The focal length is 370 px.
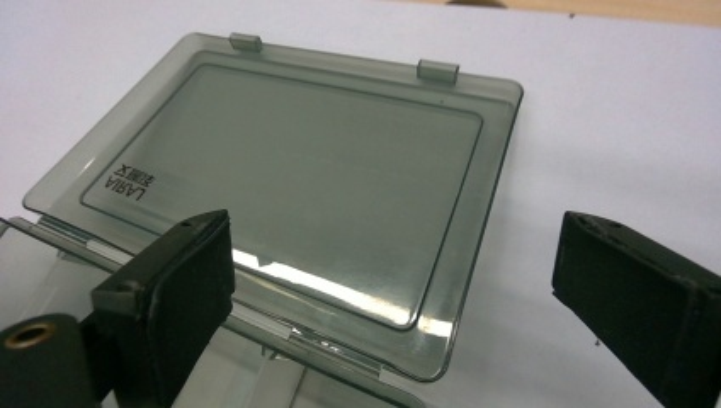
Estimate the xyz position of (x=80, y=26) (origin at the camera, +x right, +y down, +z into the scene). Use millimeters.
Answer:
(-207, -133, 273)

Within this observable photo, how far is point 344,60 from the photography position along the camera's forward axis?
210 mm

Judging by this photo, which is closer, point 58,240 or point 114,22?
point 58,240

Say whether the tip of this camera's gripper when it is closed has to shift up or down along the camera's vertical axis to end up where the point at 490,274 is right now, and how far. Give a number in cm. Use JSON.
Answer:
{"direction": "down", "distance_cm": 2.1}

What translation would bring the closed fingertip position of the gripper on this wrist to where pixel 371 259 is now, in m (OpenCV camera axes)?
(-0.003, 0.016, 0.050)

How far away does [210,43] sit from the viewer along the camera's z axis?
0.238 metres

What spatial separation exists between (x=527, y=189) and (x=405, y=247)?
0.059 metres

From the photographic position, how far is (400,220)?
0.167 meters

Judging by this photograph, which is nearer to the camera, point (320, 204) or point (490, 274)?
point (490, 274)

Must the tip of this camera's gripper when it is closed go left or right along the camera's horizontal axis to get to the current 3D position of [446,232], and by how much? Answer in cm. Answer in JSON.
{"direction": "right", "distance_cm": 2.9}

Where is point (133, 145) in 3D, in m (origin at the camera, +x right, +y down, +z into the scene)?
(-0.133, -0.035, 0.216)

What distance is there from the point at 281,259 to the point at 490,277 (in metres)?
0.091

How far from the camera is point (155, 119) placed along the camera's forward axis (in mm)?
220

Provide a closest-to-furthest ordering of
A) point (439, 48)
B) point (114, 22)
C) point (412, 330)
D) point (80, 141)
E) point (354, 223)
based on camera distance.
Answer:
point (412, 330), point (354, 223), point (439, 48), point (80, 141), point (114, 22)

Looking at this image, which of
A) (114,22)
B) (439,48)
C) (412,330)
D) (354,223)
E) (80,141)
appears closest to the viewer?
(412,330)

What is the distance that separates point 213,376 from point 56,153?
0.178 metres

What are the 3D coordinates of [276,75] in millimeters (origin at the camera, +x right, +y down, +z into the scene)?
(-48, -75, 215)

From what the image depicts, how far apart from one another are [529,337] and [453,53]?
144 millimetres

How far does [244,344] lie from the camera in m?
0.158

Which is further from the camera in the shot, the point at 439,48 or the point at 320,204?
the point at 439,48

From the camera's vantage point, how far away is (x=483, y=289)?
5.91 inches

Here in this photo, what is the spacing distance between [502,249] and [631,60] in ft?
0.372

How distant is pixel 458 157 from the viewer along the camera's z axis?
17.3 centimetres

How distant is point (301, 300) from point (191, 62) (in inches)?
6.80

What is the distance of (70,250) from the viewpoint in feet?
0.471

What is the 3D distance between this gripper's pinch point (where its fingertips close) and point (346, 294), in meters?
0.055

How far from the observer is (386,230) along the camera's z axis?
0.166 m
